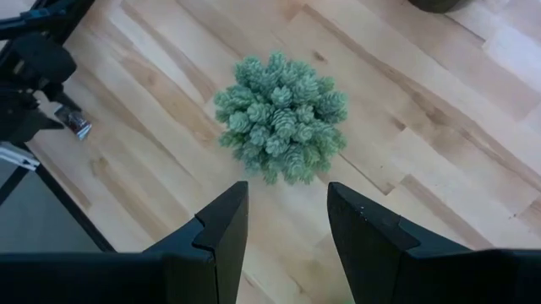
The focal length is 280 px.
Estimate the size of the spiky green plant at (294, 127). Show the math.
Physical span ≈ 13.2 cm
Edge pixels: (233, 85), (333, 154)
Span in pixels = √((333 − 233)² + (154 − 85)²) = 121 px
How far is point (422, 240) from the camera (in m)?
0.064
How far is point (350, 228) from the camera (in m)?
0.087
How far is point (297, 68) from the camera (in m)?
0.294
